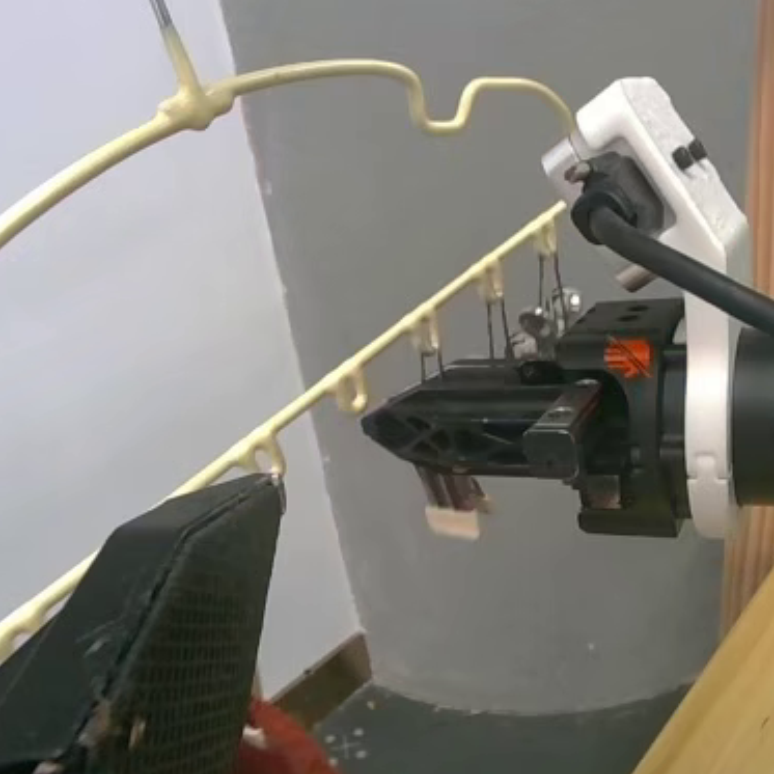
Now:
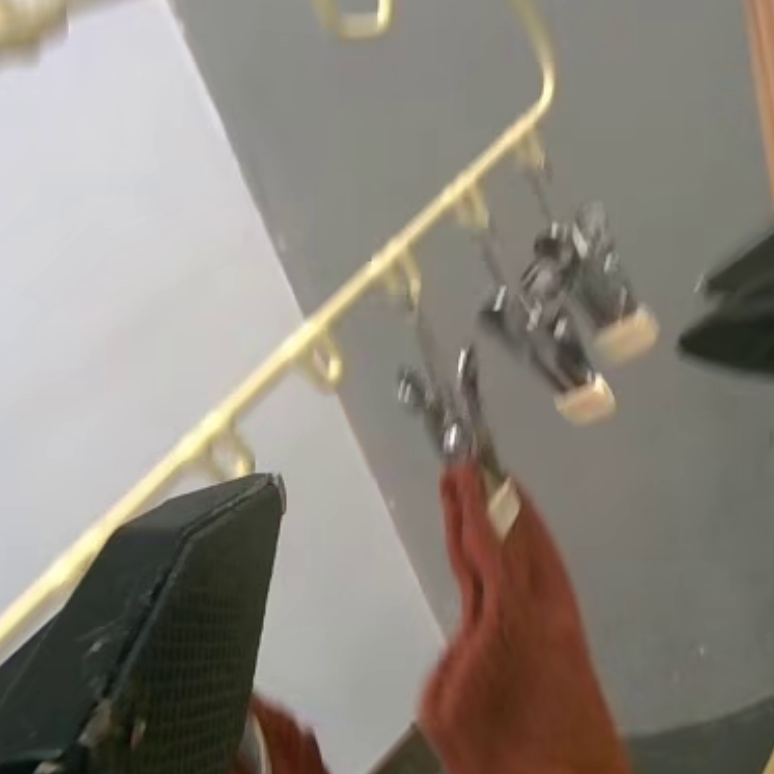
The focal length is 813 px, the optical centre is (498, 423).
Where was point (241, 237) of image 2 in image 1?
[227, 173]
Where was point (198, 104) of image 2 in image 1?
[208, 34]
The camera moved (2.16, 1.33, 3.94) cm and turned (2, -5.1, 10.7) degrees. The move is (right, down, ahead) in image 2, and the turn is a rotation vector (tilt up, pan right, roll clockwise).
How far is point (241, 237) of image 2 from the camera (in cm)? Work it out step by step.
Same point in image 1: (227, 173)
Lens distortion: small
With the camera's turn undone = (227, 173) rotated by (-2, 5.1, -10.7) degrees = (270, 256)
Parallax in x = 270 - 241 = 29 px
Pixels from centre = 270 - 498 = -228 px
Depth = (focal length * move right - pixels from centre * move ahead) / parallax = (813 * 2.16 - (-228) * 3.94) / 29 = (1756.08 - (-898.32)) / 29 = 2654.4 / 29 = 91.5 cm
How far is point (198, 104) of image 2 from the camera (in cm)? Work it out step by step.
Same point in image 1: (208, 34)
Lens distortion: small
With the camera's turn undone = (208, 34) rotated by (-2, 5.1, -10.7) degrees = (230, 130)
Parallax in x = 230 - 198 = 32 px
Pixels from centre = 230 - 498 = -268 px
Depth = (focal length * move right - pixels from centre * move ahead) / parallax = (813 * 2.16 - (-268) * 3.94) / 32 = (1756.08 - (-1055.92)) / 32 = 2812 / 32 = 87.9 cm
